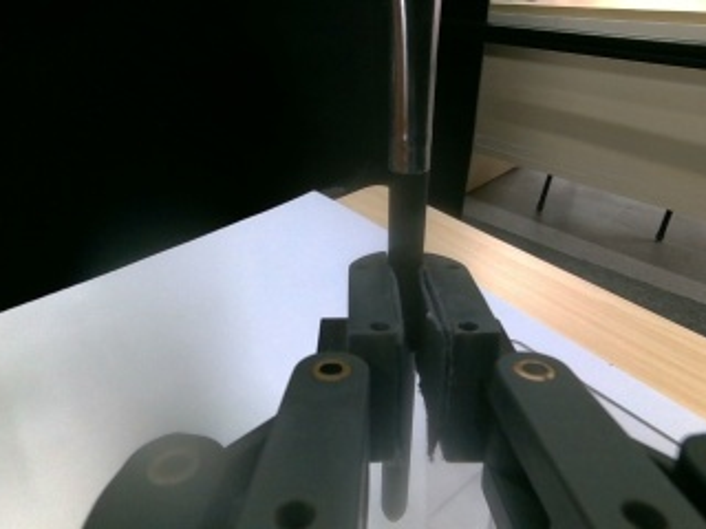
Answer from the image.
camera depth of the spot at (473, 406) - 8 cm
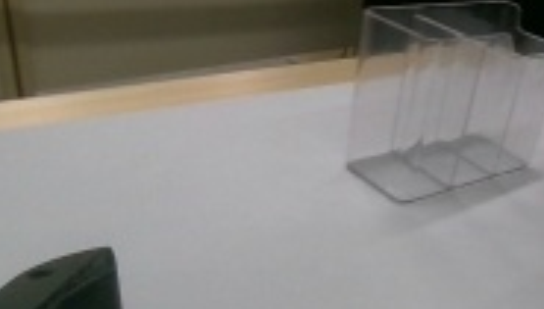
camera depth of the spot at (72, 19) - 151 cm
